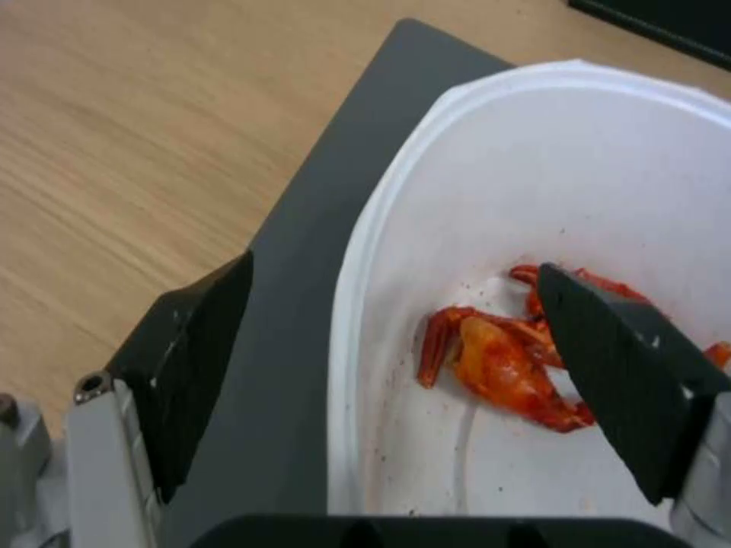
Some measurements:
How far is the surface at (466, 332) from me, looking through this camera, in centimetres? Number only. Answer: 19.5
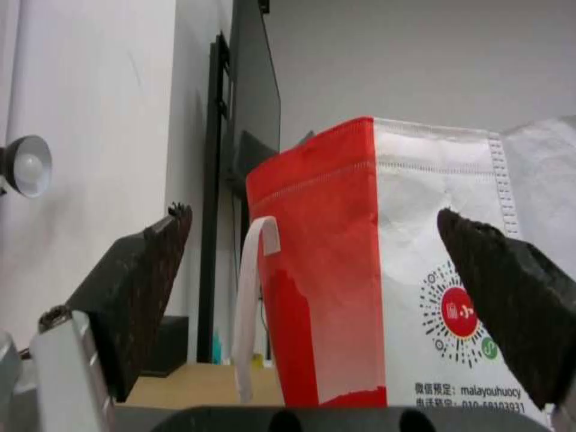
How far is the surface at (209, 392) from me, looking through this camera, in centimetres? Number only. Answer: 65.0
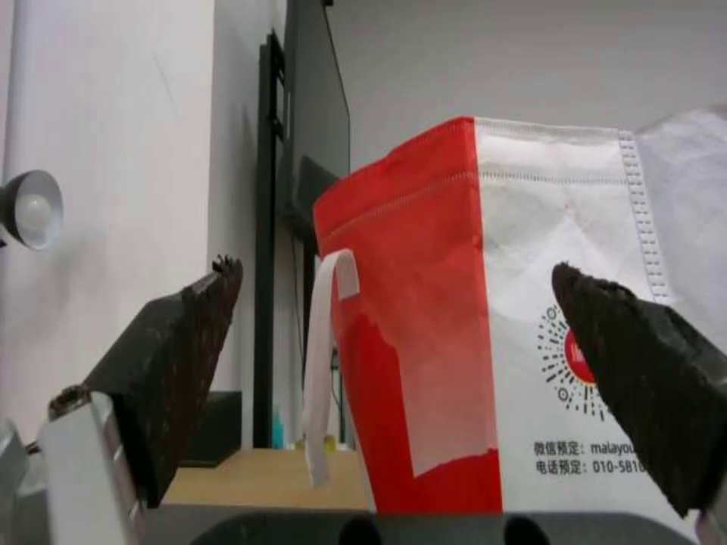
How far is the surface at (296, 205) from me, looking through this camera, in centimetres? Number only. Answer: 85.2
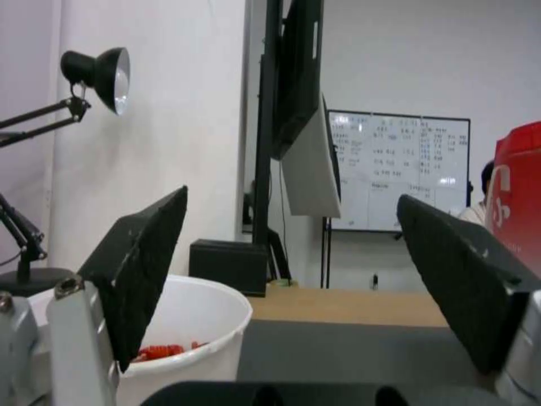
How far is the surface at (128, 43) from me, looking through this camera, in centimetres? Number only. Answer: 84.1
